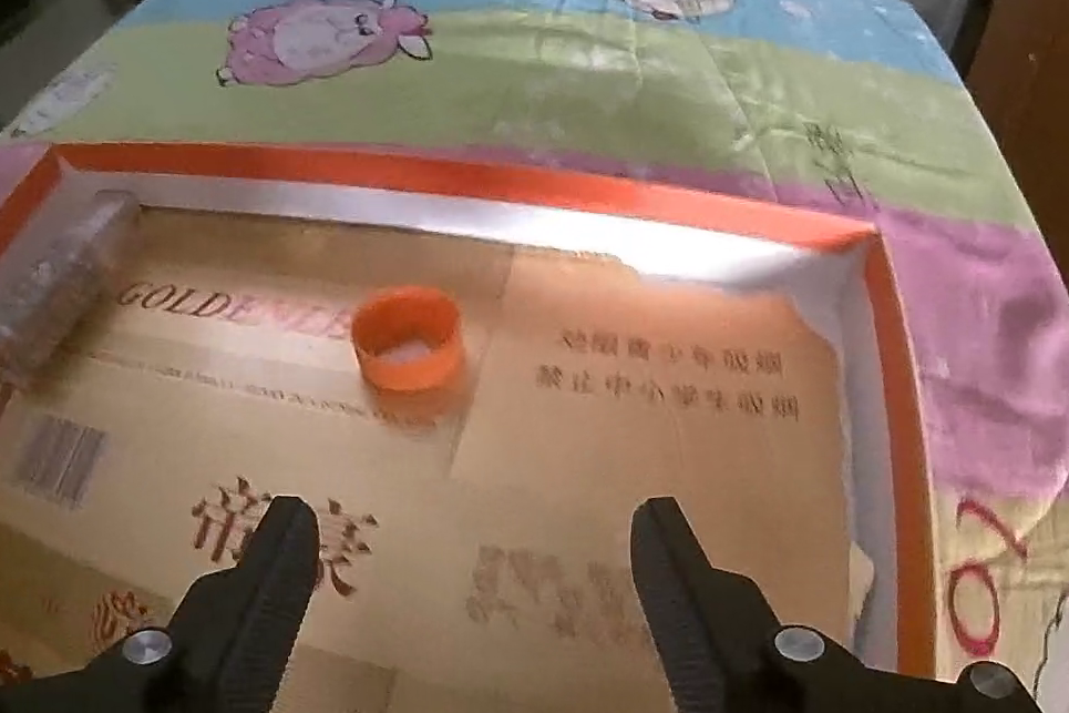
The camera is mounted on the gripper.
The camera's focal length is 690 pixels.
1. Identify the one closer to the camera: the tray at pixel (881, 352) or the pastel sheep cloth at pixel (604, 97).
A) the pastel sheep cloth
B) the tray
B) the tray
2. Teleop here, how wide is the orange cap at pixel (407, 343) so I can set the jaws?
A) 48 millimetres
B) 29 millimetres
B) 29 millimetres
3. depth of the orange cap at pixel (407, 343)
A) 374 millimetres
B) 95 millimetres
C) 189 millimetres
C) 189 millimetres
